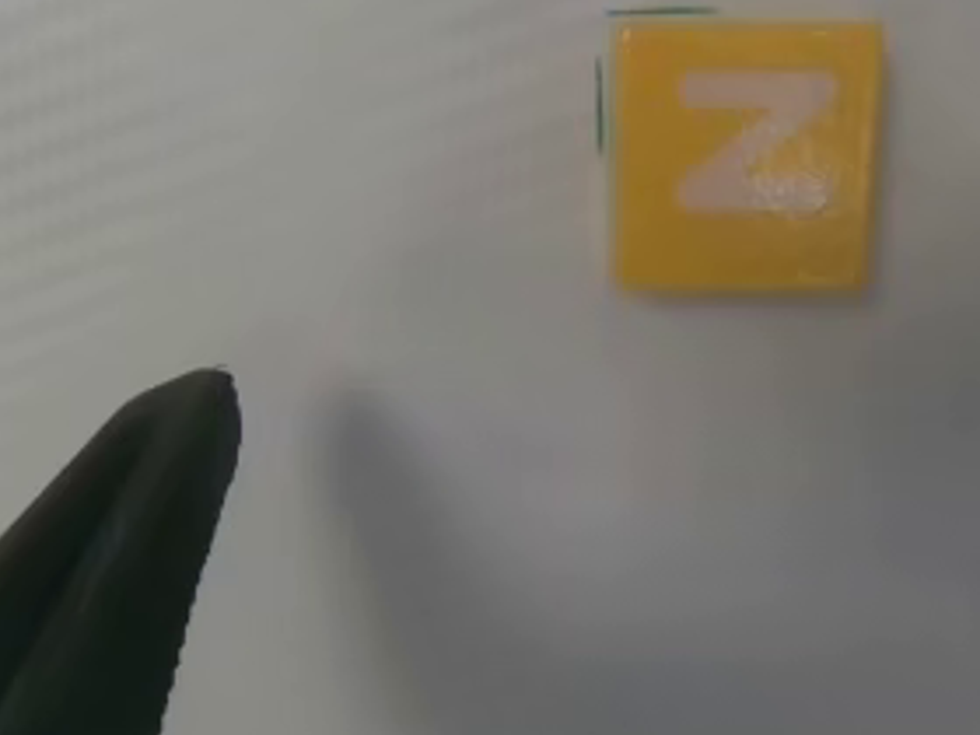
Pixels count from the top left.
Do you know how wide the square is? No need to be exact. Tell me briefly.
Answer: A gripper closing on the square needs an opening of about 3cm.
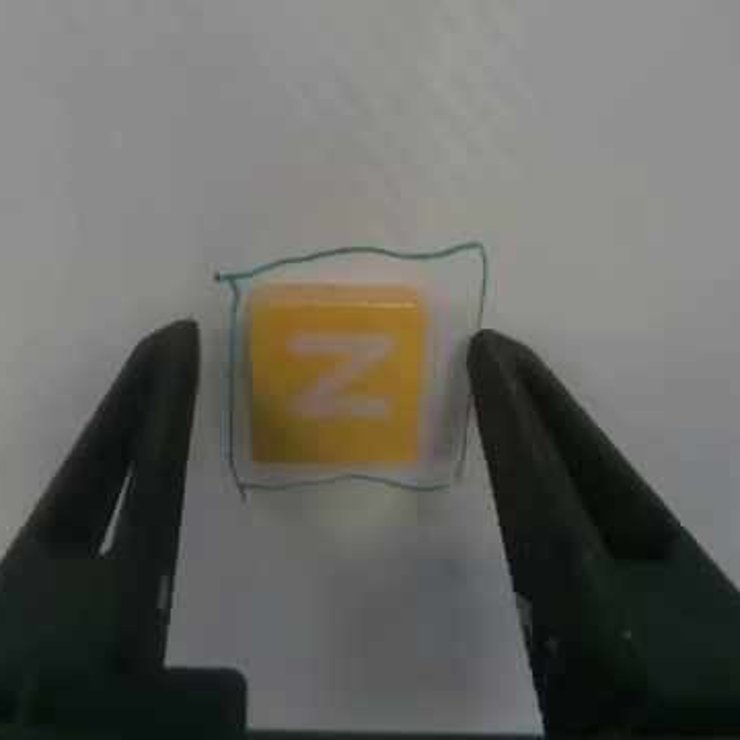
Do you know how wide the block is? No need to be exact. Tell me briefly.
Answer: A gripper closing on the block needs an opening of about 3cm.
